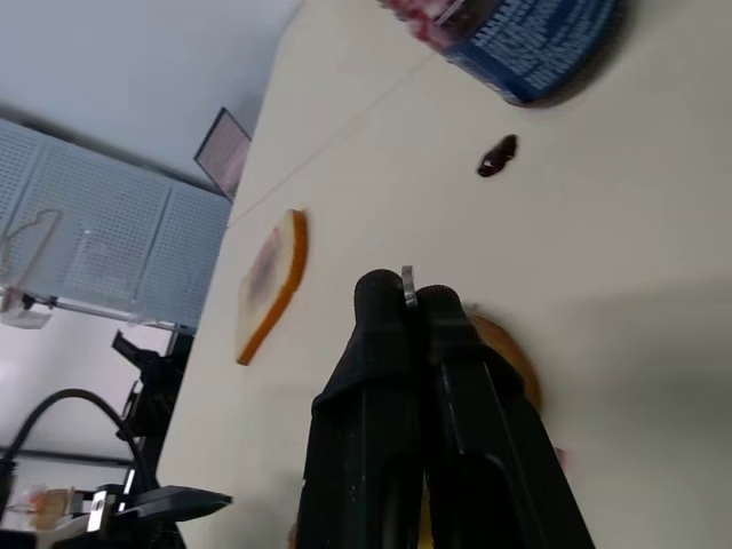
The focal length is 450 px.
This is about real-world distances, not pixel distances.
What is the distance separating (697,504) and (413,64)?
296mm

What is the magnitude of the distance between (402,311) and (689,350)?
0.276 ft

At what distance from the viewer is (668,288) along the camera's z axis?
0.126 meters

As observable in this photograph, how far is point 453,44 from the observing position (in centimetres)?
16.6

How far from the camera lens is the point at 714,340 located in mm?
113

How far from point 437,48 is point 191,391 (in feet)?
1.870

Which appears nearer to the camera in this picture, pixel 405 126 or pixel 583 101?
pixel 583 101

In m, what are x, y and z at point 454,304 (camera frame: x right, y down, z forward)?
(0.019, 0.006, 0.090)

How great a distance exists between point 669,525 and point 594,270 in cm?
7.4

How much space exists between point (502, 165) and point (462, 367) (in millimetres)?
157

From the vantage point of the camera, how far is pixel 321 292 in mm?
335

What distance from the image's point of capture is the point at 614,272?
141mm

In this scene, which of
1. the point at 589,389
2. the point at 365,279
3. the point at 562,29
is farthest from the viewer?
the point at 562,29

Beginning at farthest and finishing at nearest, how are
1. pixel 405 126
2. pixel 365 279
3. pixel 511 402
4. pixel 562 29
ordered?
pixel 405 126 > pixel 562 29 > pixel 365 279 > pixel 511 402

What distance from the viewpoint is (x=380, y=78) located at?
1.188 feet

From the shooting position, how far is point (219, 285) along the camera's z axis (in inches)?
26.33

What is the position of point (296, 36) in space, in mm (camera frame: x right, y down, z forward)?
(-105, -388, 727)

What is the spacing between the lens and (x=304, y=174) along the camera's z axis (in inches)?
18.02

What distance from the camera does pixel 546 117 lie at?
0.189m

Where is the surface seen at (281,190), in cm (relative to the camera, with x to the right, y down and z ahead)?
(-9.1, -9.7, 52.0)

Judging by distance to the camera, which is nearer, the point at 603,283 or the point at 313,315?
the point at 603,283

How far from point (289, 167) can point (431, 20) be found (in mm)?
375

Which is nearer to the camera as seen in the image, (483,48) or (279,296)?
(483,48)
